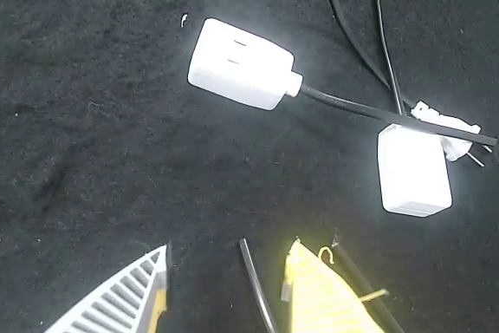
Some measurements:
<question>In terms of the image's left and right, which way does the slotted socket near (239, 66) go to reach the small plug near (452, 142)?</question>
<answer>right</answer>
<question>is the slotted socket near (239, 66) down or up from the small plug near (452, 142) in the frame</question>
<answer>up</answer>
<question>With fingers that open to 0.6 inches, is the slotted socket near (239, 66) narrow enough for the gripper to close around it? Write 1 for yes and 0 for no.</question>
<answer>0</answer>
